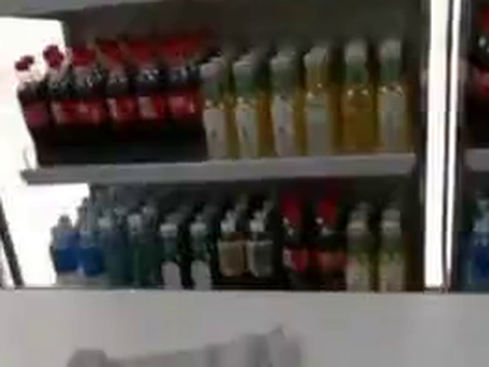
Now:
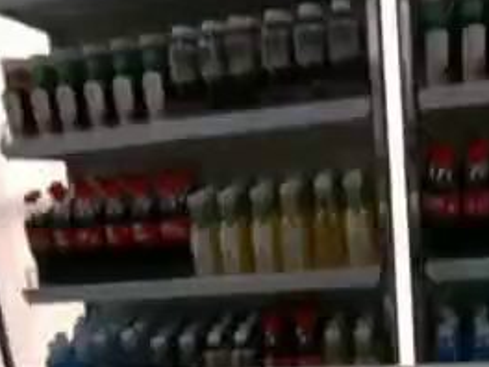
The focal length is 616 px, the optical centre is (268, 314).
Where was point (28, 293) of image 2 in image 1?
[26, 175]
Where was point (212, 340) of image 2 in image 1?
[225, 228]
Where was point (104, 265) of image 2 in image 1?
[108, 145]
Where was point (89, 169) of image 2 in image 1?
[88, 31]
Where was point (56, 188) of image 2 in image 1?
[51, 52]
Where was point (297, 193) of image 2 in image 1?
[324, 65]
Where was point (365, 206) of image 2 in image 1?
[402, 82]
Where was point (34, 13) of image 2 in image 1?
out of view
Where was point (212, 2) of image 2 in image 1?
out of view
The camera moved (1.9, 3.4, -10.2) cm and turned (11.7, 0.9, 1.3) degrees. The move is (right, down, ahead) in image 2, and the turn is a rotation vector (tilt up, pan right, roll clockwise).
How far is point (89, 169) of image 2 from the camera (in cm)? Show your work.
Same point in image 1: (88, 31)
Lens distortion: small
Without the rotation = (88, 31) rotated by (-11.7, -0.9, -1.3) degrees = (85, 175)
Disparity in y = 175 - 169 = 6 px, too small to triangulate
Depth ≈ 177.8 cm
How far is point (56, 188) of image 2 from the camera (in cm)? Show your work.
Same point in image 1: (51, 52)
Lens distortion: small
Without the rotation = (51, 52) rotated by (-11.7, -0.9, -1.3) degrees = (49, 194)
Disparity in x = 49 - 56 = -7 px, too small to triangulate
Depth ≈ 158.0 cm
